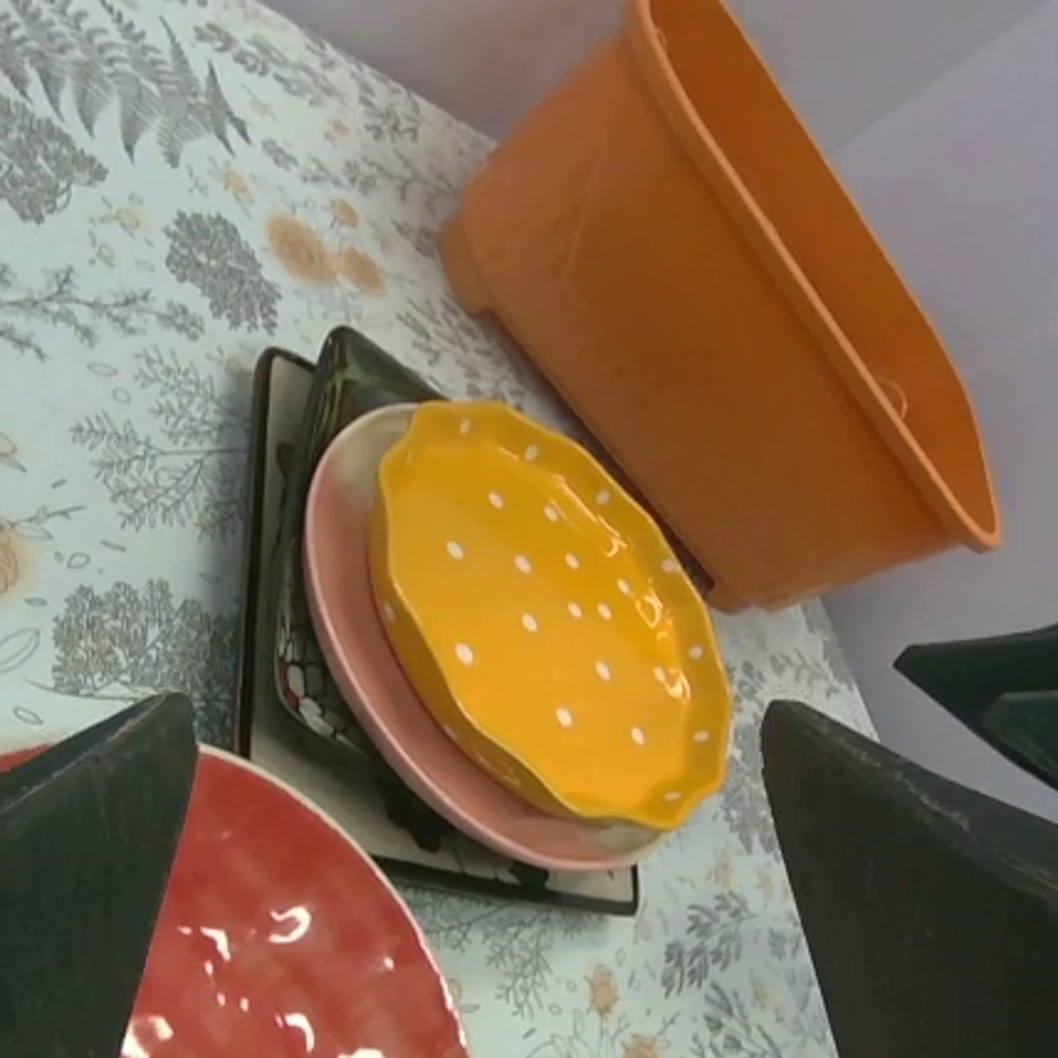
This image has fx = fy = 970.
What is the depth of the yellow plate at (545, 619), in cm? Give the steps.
True size ≈ 18.7 cm
Opposite edges: (386, 453), (707, 792)
Size in the image = √((707 − 386)² + (792 − 453)²) = 467 px
Distance from the camera = focal length × true size / size in the image = 970 × 18.7 / 467 = 38.8 cm
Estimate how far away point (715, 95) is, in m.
0.67
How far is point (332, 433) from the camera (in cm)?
38.9
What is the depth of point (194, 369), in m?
0.39
